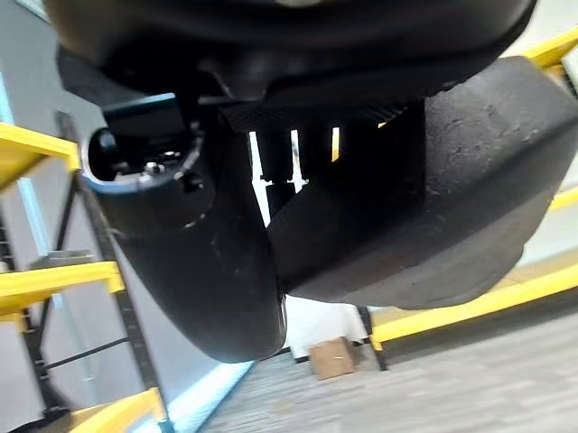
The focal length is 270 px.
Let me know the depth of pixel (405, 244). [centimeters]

Approximately 7.7 centimeters.

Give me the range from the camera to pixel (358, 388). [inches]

It's roughly 50.9 inches from the lens.

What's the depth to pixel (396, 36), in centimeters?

About 4.3 centimeters from the camera.

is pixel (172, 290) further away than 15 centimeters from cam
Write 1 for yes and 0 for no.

0

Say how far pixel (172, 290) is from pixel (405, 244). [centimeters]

roughly 6.4 centimeters

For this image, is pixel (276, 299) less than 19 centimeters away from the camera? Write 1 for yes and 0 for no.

1

